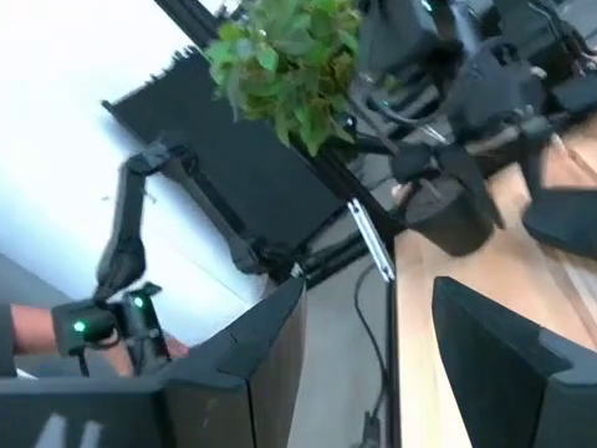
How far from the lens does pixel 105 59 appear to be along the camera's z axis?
3090mm

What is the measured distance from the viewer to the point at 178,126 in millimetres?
3174

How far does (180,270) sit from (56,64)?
1.725 m

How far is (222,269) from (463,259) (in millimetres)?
2181

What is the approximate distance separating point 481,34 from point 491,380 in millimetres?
349

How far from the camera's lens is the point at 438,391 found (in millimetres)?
436

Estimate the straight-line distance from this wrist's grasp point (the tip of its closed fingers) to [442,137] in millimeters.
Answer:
273

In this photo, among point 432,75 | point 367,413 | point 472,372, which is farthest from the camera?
point 367,413

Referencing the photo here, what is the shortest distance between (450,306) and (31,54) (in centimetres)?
346.5

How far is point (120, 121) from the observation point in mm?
3113

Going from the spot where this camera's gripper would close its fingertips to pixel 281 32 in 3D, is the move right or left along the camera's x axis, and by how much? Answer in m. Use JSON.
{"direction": "left", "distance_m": 0.037}

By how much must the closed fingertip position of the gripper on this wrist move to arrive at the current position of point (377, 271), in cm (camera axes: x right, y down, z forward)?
(12.1, 6.6, 60.2)

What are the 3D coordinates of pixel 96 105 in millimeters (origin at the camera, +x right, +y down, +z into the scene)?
(-1436, -852, 3028)

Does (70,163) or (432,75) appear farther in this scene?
(70,163)

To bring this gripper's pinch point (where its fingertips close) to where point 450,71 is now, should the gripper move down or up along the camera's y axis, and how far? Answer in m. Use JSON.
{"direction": "up", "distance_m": 0.145}

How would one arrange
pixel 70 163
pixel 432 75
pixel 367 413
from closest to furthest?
1. pixel 432 75
2. pixel 367 413
3. pixel 70 163

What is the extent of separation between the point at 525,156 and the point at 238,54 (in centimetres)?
29.4

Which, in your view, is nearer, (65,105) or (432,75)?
(432,75)

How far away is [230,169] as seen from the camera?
3216mm

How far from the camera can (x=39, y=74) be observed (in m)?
2.827

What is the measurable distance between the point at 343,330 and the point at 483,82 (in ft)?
1.515

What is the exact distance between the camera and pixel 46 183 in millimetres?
2587

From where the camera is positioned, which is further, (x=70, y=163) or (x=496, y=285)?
(x=70, y=163)

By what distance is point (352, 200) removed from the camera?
2.333ft

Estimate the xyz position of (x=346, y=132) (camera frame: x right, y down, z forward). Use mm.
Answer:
(64, -120, 530)

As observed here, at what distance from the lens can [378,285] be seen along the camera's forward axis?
2.214ft

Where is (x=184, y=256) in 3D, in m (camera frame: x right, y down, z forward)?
(-0.675, 0.198, 2.508)
